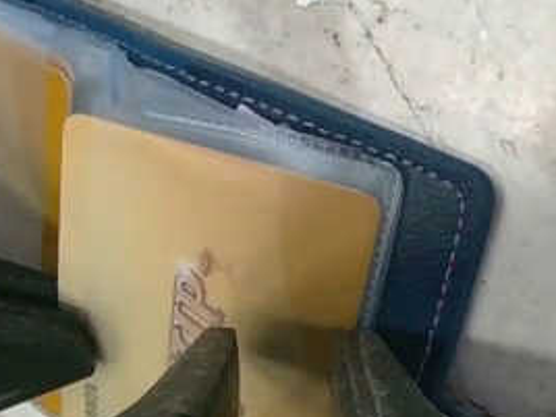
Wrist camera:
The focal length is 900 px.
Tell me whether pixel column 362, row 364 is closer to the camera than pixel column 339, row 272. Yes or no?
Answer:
Yes.
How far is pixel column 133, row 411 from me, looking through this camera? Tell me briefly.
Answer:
Estimated at 0.106 metres.
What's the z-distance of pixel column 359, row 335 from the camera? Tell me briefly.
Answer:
The camera is 0.139 metres from pixel column 359, row 335.
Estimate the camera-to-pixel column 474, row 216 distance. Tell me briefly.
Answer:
It's about 0.133 metres away.
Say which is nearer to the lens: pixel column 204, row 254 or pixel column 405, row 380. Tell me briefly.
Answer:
That would be pixel column 405, row 380.
